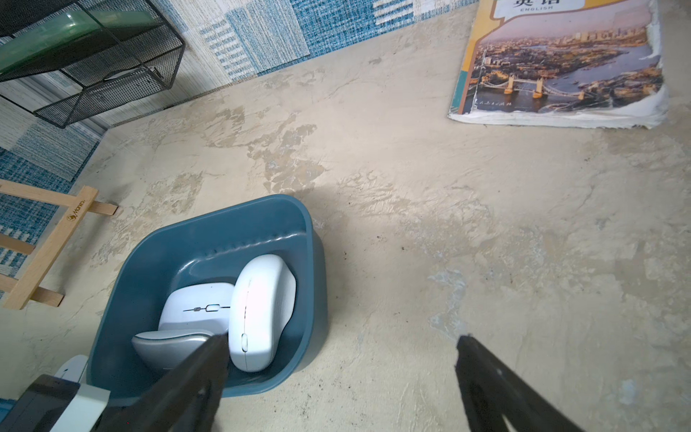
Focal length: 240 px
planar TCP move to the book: right: 10.0 inches, up: 4.3 inches
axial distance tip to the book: 10.4 inches
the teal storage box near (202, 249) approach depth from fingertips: 8.3 inches
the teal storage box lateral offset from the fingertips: left: 7.5 inches
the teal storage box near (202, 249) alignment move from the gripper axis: left: 7.5 inches, down: 4.0 inches
